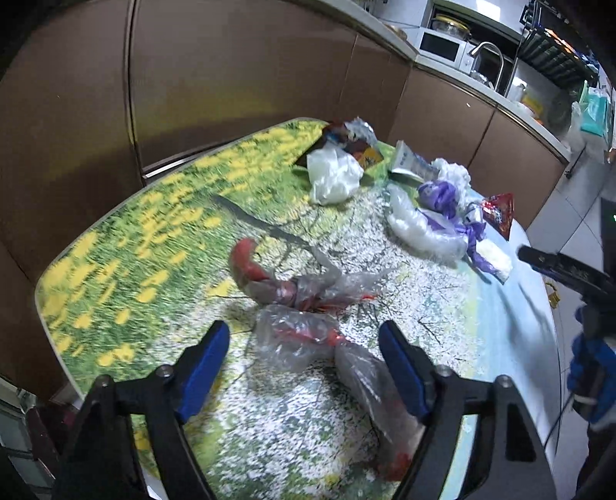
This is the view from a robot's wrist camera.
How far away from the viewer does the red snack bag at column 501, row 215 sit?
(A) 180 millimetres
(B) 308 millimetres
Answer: B
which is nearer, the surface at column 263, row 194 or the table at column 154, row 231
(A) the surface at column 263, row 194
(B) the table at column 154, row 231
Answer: B
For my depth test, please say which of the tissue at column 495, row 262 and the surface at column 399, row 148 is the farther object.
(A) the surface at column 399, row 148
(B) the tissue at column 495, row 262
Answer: A
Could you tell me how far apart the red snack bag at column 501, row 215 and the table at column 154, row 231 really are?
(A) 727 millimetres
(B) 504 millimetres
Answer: B
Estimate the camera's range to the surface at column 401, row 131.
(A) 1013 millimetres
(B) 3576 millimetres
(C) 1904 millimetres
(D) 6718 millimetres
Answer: A
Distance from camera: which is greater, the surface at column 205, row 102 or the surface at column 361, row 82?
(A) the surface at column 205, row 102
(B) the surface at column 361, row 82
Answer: B
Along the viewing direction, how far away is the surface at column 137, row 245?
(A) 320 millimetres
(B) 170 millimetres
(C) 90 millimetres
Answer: B
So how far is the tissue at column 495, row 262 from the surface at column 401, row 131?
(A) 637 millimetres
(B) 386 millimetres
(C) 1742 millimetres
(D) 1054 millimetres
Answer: D
